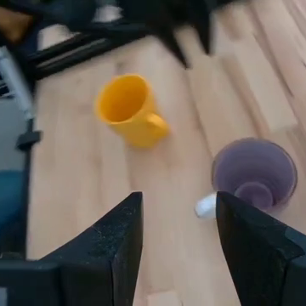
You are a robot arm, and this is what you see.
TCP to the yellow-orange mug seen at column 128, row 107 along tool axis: 374 millimeters
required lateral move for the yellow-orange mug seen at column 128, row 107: left
